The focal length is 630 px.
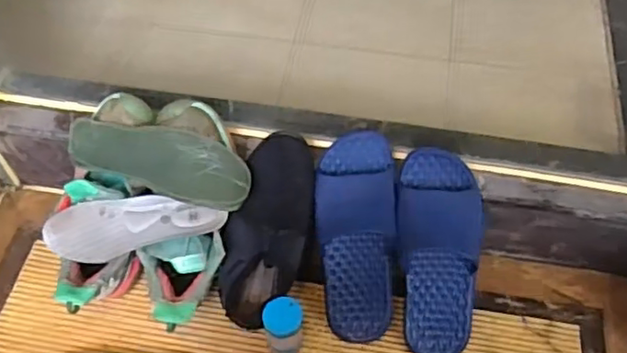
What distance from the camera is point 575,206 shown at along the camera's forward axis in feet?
2.661

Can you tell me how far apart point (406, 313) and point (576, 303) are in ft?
0.838

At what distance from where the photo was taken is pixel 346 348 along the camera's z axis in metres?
0.848

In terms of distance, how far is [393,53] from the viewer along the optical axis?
4.000ft

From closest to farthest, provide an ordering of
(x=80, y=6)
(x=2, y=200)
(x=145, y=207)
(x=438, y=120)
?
(x=145, y=207) → (x=2, y=200) → (x=438, y=120) → (x=80, y=6)

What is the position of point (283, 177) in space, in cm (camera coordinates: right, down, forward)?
(-3.9, 0.2, 82.6)

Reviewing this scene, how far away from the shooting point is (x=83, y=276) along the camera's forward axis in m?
0.824

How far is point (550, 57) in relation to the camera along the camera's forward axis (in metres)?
1.177

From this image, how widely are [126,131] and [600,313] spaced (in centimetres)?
69.0

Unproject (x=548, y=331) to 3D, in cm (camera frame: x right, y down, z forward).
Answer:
(32.1, 21.2, 86.2)

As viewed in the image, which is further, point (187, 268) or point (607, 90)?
point (607, 90)

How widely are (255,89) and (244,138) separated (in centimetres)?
29.8

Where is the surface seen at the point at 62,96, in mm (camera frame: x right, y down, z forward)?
(-369, -119, 929)

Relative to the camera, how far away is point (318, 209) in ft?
2.668

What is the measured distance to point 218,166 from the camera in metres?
0.794

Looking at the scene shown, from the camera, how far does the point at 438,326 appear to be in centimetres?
83.0

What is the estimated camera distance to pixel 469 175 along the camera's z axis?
0.821m

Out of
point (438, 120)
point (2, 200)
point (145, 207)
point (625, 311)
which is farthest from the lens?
point (438, 120)

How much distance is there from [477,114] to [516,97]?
0.081 meters

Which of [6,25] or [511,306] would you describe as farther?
[6,25]

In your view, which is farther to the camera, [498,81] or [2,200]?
[498,81]

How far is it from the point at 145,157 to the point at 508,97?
0.665 m

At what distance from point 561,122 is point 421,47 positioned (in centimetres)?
30.1
